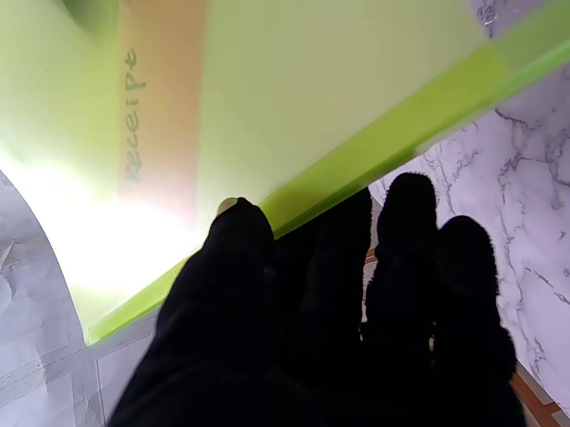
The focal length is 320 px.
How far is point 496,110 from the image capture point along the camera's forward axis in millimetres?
227

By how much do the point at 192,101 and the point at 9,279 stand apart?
0.729 metres

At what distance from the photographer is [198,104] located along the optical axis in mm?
188

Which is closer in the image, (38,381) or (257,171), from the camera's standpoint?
(257,171)

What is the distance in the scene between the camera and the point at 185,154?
0.196 metres

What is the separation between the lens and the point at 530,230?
24.3cm

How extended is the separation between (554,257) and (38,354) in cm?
75.3

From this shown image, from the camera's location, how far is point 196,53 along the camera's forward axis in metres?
0.184

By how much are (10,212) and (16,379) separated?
40.4 cm

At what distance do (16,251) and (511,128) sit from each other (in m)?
0.895

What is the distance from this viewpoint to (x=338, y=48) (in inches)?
5.85

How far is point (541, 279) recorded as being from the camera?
0.253 meters

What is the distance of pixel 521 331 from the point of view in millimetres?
309

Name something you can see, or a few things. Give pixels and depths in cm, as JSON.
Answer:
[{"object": "folder", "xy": [293, 77], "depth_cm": 16.1}, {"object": "receipt", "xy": [159, 100], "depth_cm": 20.0}]

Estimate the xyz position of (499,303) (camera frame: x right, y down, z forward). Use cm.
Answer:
(22.9, 9.7, 32.6)

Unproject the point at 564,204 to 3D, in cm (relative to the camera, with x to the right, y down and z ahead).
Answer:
(19.0, -0.6, 20.5)

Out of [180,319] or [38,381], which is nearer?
[180,319]
